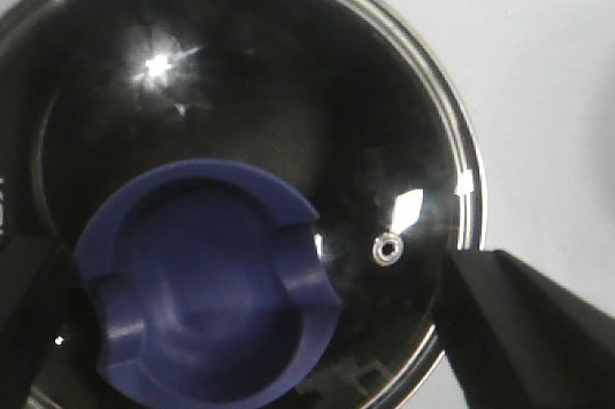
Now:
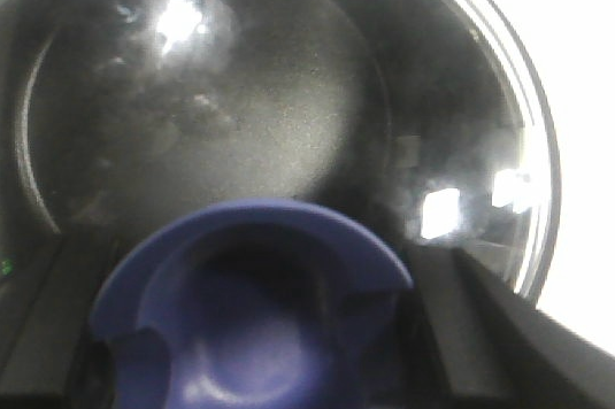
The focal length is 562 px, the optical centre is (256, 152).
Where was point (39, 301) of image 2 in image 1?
on the gripper
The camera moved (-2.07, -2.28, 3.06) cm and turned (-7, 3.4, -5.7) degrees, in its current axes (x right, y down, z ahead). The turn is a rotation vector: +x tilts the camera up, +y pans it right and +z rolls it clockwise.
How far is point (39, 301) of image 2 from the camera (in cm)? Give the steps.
Match in image 1: it moves with the camera, so can't triangulate
Estimated depth ≈ 8.9 cm
